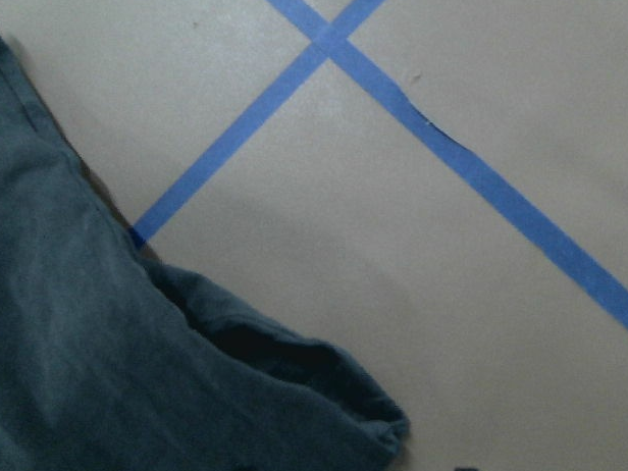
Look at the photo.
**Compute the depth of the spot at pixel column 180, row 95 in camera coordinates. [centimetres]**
Around 20.3cm.

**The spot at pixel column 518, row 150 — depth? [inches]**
Around 6.6in.

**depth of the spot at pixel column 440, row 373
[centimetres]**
Around 16.3cm.

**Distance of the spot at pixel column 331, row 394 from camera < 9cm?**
No.

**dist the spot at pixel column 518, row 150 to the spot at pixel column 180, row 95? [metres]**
Around 0.138m.

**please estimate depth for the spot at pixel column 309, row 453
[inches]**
Around 6.3in.

